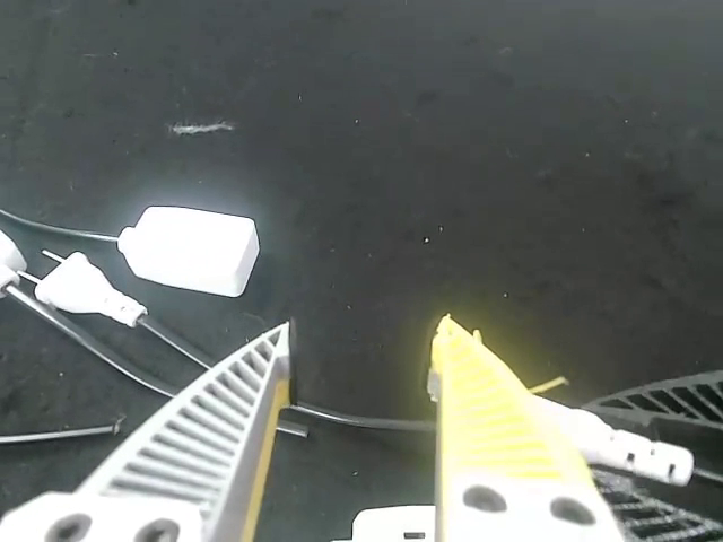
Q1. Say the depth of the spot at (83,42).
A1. roughly 31 centimeters

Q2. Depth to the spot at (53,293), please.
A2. roughly 20 centimeters

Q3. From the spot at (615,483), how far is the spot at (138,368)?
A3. roughly 16 centimeters

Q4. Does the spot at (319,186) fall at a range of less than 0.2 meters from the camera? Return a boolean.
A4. false

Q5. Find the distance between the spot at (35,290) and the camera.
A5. roughly 19 centimeters

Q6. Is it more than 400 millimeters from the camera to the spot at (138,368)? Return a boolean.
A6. false

